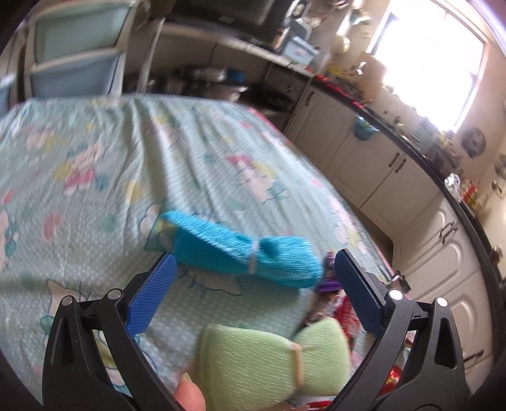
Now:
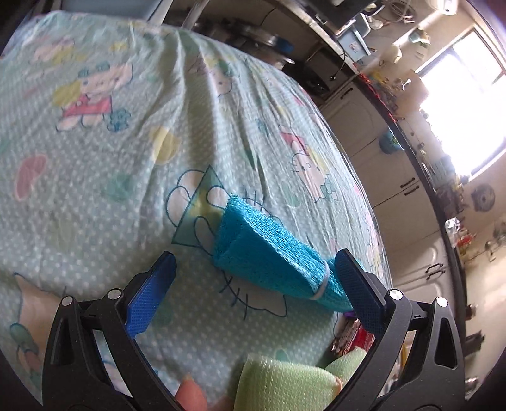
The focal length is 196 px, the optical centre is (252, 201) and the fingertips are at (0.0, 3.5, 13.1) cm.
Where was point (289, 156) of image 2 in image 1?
[234, 173]
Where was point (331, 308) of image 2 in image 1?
[290, 284]
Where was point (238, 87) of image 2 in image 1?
[186, 133]
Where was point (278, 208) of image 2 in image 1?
[225, 215]
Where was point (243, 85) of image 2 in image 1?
[191, 130]
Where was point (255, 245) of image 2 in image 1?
[194, 242]
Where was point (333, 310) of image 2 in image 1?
[296, 287]
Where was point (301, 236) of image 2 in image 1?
[250, 231]
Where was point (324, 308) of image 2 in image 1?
[285, 286]
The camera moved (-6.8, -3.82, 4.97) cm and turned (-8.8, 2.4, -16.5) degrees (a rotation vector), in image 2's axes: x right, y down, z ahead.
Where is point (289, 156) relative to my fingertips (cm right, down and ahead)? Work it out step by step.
Match in image 1: (234, 173)
Lens distortion: small
Corrected for the turn = (234, 173) rotated by (8.8, -2.4, 16.5) degrees = (238, 136)
Parallax in x = 238 - 289 = -51 px
Pixels from centre = 238 - 252 = -14 px
Depth = (focal length * move right - pixels from centre * move ahead) / parallax = (196 * (-6.8) - (-14) * 4.97) / (-51) = (-1332.8 - (-69.58)) / (-51) = -1263.22 / (-51) = 24.8 cm
Right of the camera ~ 4.7 cm
Down from the camera ~ -5.9 cm
Offset = (right, down, depth) - fingertips = (4.7, -5.9, 24.8) - (0.0, 3.5, 13.1) = (4.7, -9.4, 11.7) cm
Between the fingers? no
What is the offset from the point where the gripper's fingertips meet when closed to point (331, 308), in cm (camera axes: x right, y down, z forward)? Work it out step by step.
Match in image 1: (290, 284)
Lens distortion: too large to triangulate
Estimated depth ~ 15.2 cm
Right of the camera ~ 7.4 cm
Down from the camera ~ 10.1 cm
Offset = (right, down, depth) - fingertips = (7.4, 10.1, 15.2) - (0.0, 3.5, 13.1) = (7.4, 6.6, 2.1) cm
Between the fingers? no
